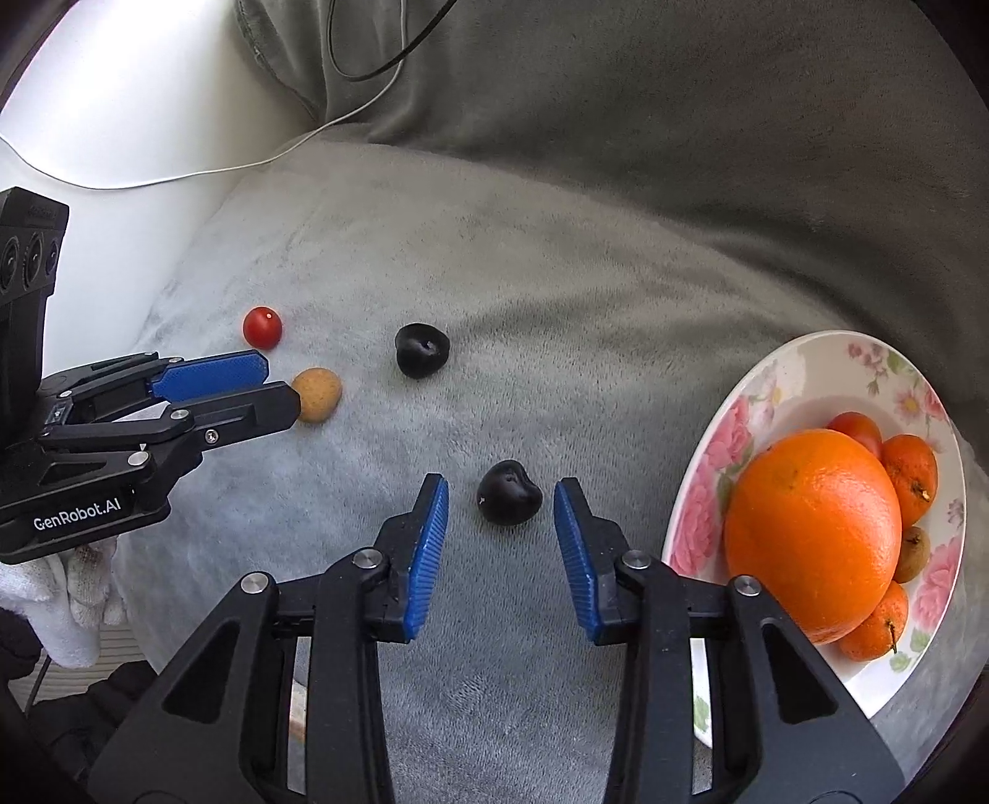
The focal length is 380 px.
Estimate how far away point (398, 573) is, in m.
0.074
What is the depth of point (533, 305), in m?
0.169
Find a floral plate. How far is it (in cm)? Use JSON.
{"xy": [822, 375], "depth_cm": 11.3}
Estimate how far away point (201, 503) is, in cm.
17.3
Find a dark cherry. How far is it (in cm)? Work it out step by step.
Pixel: (510, 498)
Edge pixels: (487, 471), (526, 521)
Span in the image = sqrt((526 - 487)^2 + (521 - 471)^2) = 63 px
Real span ≈ 2.3 cm
Distance from the camera = focal length * real span / span in the image = 380 * 2.3 / 63 = 13.9 cm
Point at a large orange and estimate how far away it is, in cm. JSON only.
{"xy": [811, 520], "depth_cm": 7.1}
